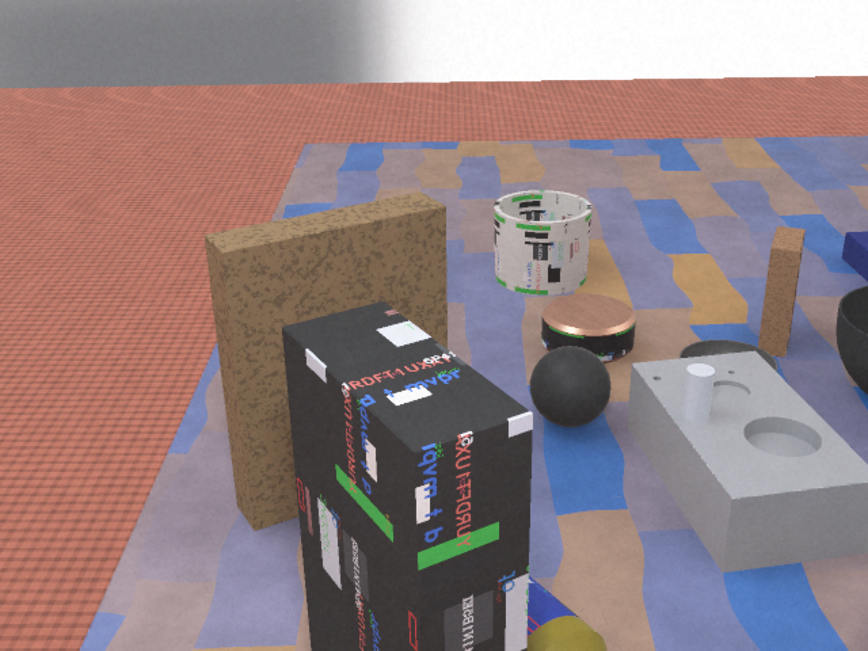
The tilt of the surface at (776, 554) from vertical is 0°.
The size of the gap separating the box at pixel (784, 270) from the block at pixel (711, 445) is 4.4 inches.
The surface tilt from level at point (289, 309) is 90°.
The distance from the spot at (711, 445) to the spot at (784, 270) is 10.5 inches.
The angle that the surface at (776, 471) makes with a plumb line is 90°.
